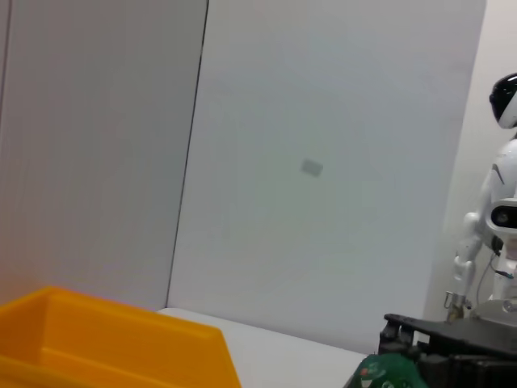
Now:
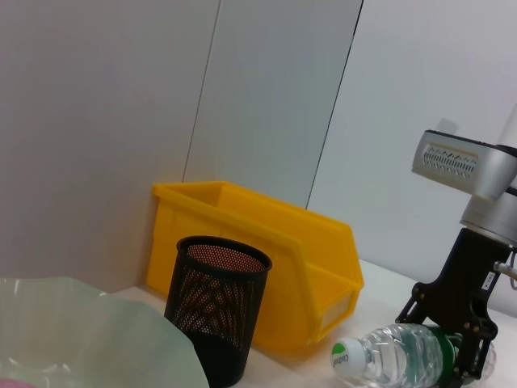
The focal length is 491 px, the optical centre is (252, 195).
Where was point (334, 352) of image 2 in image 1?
out of view
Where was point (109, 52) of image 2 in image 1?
out of view
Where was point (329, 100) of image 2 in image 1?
[181, 149]
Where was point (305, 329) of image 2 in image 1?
out of view
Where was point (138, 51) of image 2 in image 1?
out of view
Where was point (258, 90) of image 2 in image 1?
[84, 161]
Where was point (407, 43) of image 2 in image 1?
[257, 80]
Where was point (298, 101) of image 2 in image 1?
[142, 160]
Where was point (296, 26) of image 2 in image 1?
[125, 76]
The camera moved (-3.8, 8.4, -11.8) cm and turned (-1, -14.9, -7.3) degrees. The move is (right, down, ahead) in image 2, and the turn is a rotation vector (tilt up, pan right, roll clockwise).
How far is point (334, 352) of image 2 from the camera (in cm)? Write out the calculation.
In image 1: out of view, so can't triangulate
Depth ≈ 45.4 cm
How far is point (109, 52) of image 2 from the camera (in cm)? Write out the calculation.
In image 1: out of view, so can't triangulate
Depth ≈ 43.0 cm
